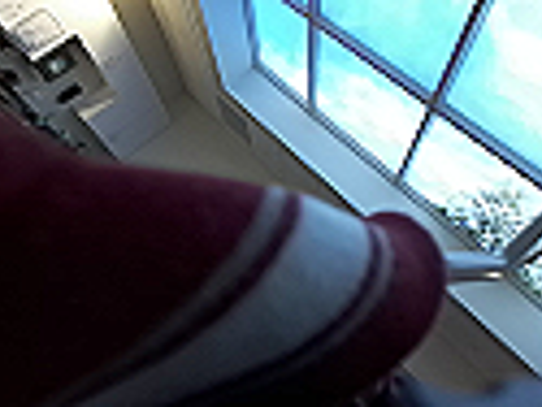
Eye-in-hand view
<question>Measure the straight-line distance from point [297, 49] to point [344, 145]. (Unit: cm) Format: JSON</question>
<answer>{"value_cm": 77.2}</answer>
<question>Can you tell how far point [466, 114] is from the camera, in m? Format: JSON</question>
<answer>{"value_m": 2.154}</answer>
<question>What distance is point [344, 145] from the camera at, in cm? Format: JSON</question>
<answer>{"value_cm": 295.1}</answer>
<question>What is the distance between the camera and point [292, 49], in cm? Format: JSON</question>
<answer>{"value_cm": 266.7}</answer>
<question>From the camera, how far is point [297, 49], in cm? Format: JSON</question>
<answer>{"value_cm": 264.2}</answer>
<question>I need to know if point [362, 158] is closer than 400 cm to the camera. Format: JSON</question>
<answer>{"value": true}</answer>
